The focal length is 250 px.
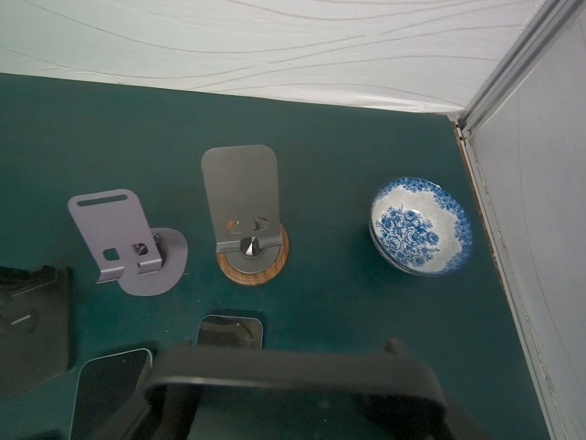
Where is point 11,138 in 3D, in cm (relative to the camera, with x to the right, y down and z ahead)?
(-44.7, -12.1, 37.7)

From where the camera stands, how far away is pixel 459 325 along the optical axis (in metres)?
0.30

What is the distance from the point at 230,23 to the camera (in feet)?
1.22

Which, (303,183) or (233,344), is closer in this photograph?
(233,344)

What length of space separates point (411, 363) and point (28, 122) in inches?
23.65

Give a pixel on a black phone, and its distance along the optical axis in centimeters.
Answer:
(230, 334), 27.4 centimeters

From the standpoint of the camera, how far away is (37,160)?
36.3cm

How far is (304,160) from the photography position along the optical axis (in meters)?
0.39

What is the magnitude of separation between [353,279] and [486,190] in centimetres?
30.2

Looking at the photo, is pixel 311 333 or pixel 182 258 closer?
pixel 311 333

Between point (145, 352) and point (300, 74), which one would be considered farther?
point (300, 74)

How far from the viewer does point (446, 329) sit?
298mm

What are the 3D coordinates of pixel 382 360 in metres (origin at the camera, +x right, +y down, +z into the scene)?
(0.022, 0.032, 0.062)

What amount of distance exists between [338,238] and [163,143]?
0.31 metres

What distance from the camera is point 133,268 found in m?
0.26

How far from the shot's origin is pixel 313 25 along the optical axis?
0.37m

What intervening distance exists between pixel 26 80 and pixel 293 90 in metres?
0.49

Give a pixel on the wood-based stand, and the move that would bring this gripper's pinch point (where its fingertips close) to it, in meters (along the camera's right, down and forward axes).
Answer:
[252,262], offset (-0.047, 0.001, 0.212)

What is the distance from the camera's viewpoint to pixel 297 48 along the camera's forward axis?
0.40 metres
